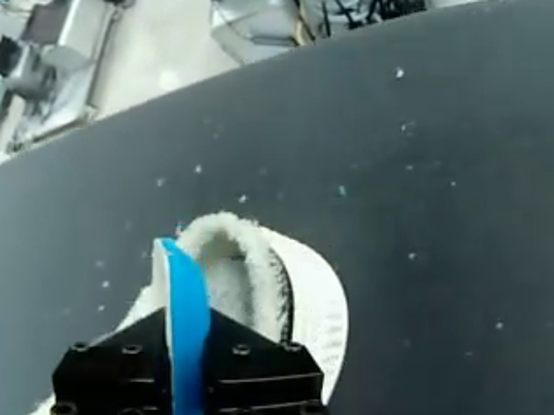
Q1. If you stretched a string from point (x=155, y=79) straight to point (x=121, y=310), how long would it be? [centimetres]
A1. About 141.9 centimetres, straight-line.

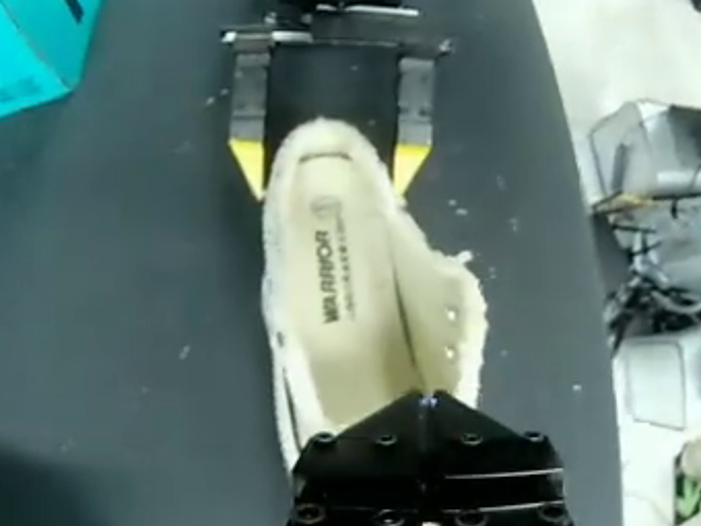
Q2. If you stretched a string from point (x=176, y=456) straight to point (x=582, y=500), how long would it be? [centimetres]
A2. About 28.8 centimetres, straight-line.

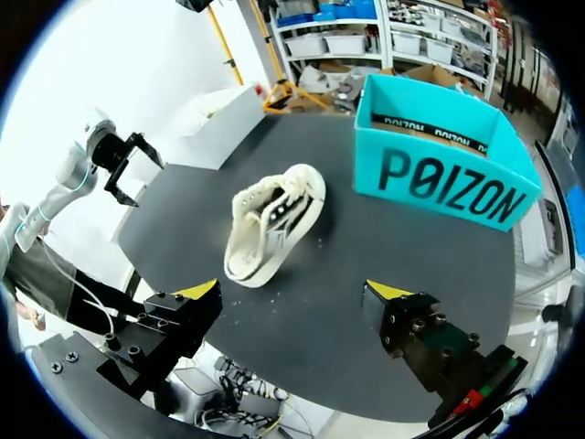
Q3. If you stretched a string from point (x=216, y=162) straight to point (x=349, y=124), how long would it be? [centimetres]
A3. About 40.4 centimetres, straight-line.

